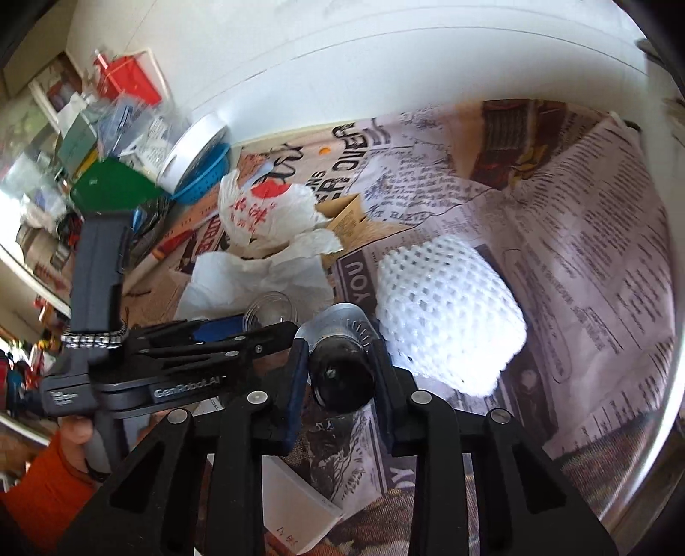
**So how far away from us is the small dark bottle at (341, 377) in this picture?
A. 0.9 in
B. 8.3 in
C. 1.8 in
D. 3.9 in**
D.

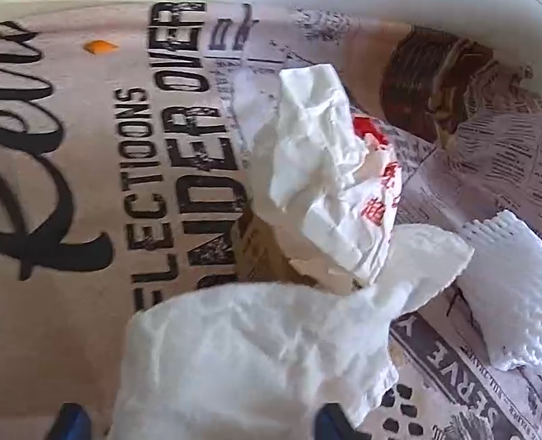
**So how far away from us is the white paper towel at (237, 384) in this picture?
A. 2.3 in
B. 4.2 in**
B.

